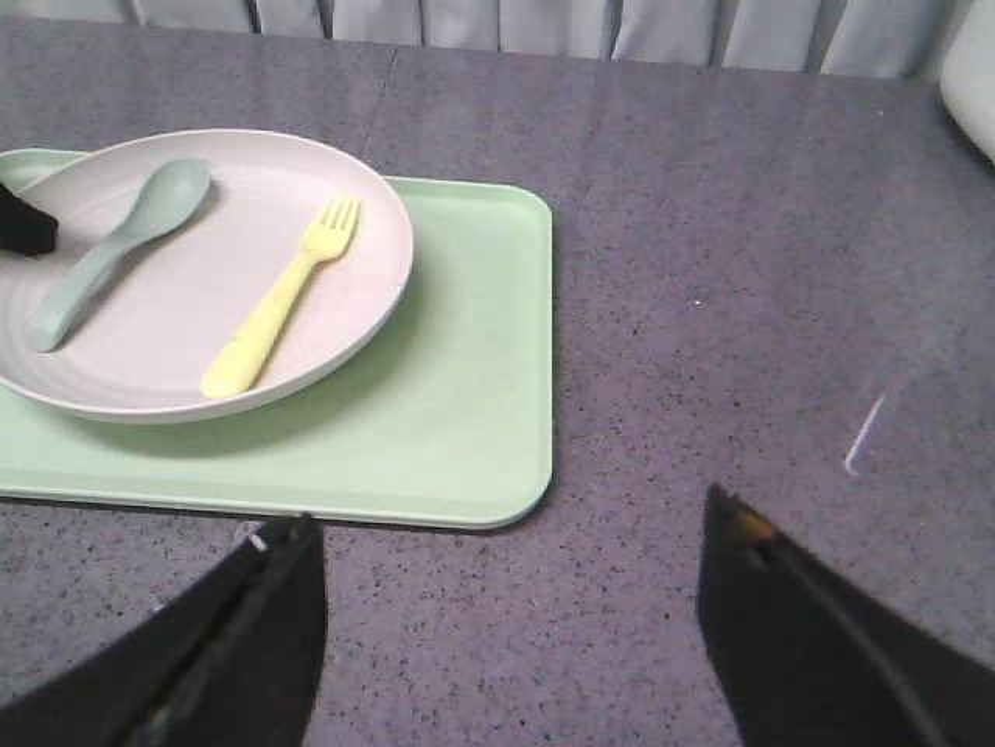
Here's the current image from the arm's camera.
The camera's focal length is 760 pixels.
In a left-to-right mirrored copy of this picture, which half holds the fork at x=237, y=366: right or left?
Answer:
right
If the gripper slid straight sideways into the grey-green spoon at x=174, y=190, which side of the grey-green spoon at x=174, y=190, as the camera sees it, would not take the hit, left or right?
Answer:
left
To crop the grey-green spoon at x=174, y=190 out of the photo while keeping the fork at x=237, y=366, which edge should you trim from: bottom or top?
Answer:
top
